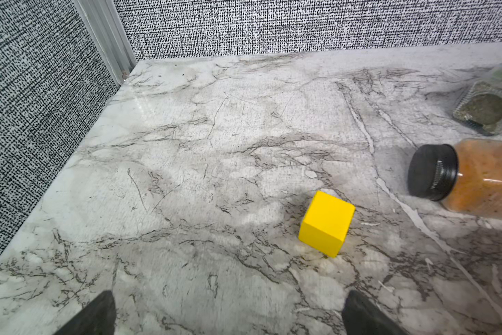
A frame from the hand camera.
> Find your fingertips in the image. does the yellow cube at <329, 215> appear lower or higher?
higher
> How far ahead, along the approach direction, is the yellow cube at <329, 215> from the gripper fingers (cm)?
7.2
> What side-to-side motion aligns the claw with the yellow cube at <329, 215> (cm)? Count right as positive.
7.5
